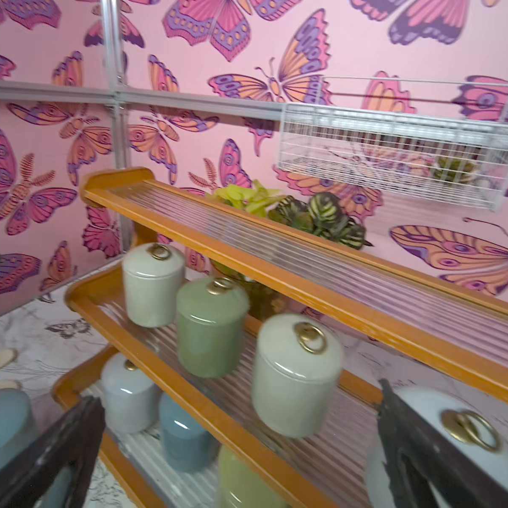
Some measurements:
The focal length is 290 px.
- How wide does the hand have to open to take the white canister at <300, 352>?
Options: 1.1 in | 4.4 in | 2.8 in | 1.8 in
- 2.8 in
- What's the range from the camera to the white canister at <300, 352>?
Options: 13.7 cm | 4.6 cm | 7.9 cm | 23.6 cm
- 23.6 cm
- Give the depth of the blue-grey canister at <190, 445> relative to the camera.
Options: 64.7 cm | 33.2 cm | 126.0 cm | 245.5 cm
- 33.2 cm
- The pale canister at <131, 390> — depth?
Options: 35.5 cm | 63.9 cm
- 35.5 cm
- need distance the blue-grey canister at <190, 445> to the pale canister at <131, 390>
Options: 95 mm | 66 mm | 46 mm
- 95 mm
